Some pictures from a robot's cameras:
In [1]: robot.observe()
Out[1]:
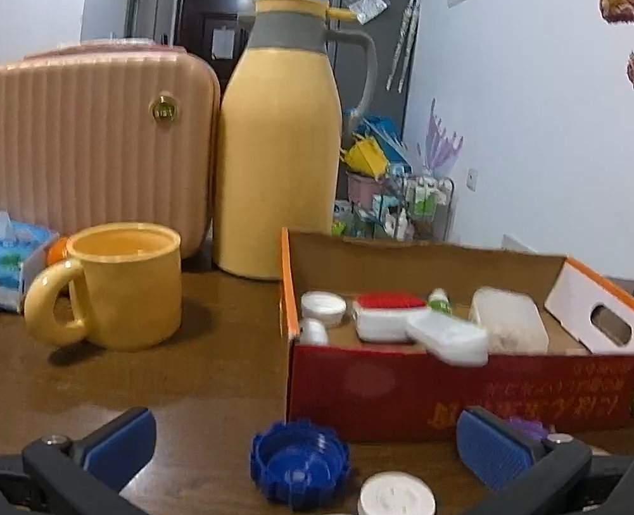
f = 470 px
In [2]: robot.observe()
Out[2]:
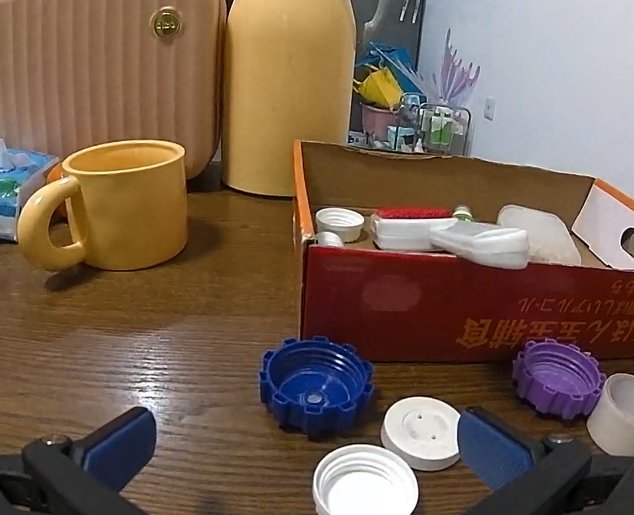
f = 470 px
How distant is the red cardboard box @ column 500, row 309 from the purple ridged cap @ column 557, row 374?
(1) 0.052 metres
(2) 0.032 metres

1

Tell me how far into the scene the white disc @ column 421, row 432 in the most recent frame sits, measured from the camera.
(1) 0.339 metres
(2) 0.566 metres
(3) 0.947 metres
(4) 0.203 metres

4

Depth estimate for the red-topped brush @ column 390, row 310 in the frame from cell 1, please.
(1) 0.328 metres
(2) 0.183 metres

1

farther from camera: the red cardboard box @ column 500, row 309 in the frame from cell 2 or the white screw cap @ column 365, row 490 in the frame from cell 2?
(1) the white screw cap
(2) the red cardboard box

2

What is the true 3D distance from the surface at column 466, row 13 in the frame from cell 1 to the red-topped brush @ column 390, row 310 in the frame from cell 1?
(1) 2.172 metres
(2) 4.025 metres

1

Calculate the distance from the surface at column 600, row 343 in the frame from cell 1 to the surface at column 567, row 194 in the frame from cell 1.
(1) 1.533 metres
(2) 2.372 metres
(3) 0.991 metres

3

